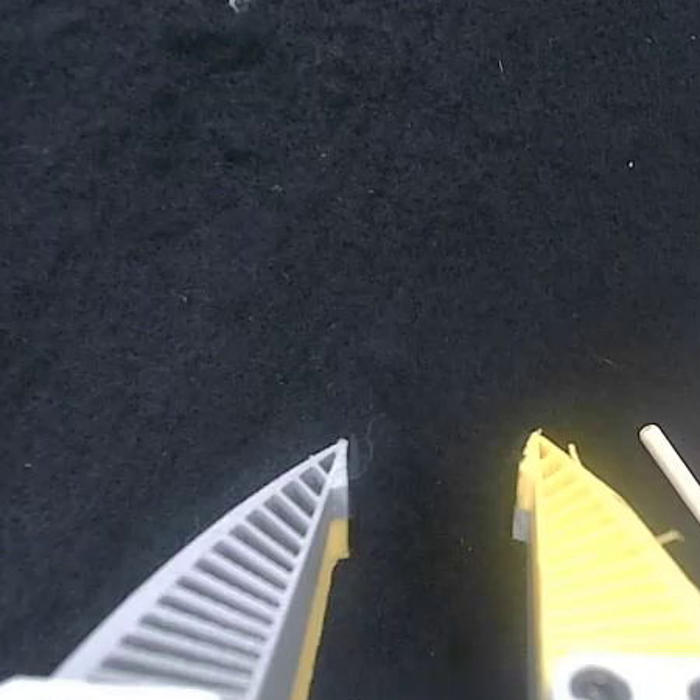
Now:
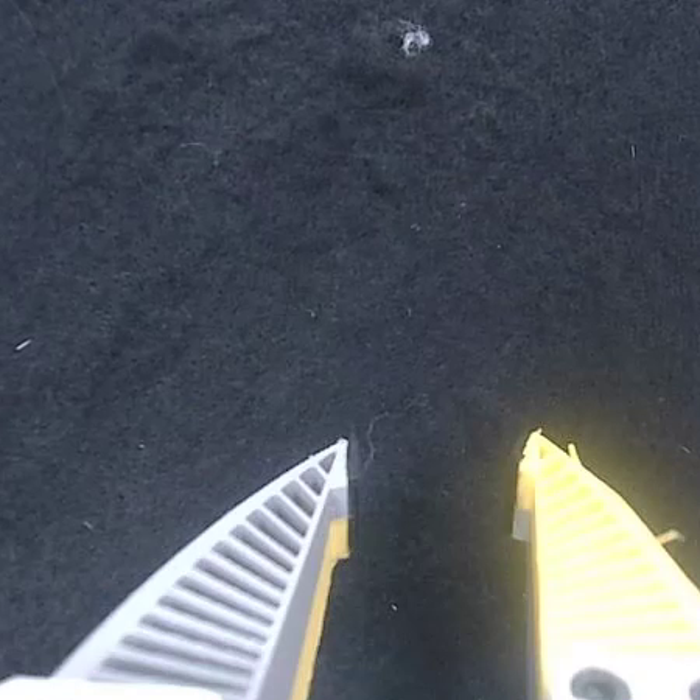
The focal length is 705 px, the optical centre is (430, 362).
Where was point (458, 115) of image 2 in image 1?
[303, 64]
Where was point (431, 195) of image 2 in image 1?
[290, 152]
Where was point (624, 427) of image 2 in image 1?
[540, 350]
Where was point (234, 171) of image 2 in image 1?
[72, 168]
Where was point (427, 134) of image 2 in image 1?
[273, 90]
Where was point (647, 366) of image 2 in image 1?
[555, 284]
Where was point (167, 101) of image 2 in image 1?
out of view
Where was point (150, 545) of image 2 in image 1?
[55, 563]
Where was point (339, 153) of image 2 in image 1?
[182, 127]
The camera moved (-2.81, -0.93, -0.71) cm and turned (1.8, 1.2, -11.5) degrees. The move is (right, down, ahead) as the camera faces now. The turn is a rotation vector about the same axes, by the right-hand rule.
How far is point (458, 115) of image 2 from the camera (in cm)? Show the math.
Match in image 1: (303, 64)
Lens distortion: small
Without the rotation = (303, 64) rotated by (-1.8, -1.2, 11.5) degrees = (349, 68)
Parallax in x = 349 - 458 = -109 px
Pixels from centre = 349 - 430 = -81 px
Depth = (focal length · move right - pixels from centre · move ahead) / parallax = (705 · (-2.81) - (-81) · (-0.71)) / (-109) = (-1981.05 - 57.51) / (-109) = -2038.56 / (-109) = 18.7 cm
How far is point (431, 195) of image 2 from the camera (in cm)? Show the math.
Match in image 1: (290, 152)
Lens distortion: small
Without the rotation = (290, 152) rotated by (-1.8, -1.2, 11.5) degrees = (318, 150)
Parallax in x = 318 - 431 = -113 px
Pixels from centre = 318 - 430 = -112 px
Depth = (focal length · move right - pixels from centre · move ahead) / parallax = (705 · (-2.81) - (-112) · (-0.71)) / (-113) = (-1981.05 - 79.52) / (-113) = -2060.57 / (-113) = 18.2 cm
